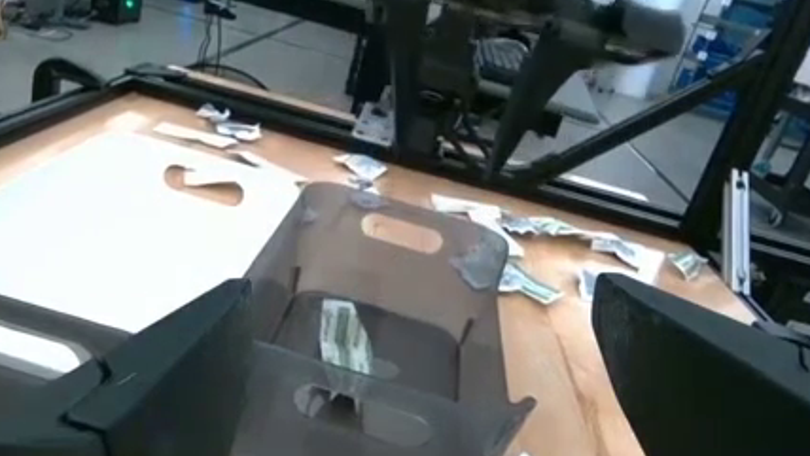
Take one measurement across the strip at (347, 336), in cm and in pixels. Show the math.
Physical size ≈ 3.3 cm
Edges: (318, 336), (368, 336)
Size in pixels = 368 - 318 = 50 px
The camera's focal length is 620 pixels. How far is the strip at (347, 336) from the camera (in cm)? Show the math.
Distance = focal length * physical size / size in pixels = 620 * 3.3 / 50 = 40.9 cm
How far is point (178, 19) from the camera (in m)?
4.960
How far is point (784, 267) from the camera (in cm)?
67.9
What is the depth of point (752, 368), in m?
0.068
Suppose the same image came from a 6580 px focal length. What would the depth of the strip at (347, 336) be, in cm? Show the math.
Distance = focal length * physical size / size in pixels = 6580 * 3.3 / 50 = 434.3 cm
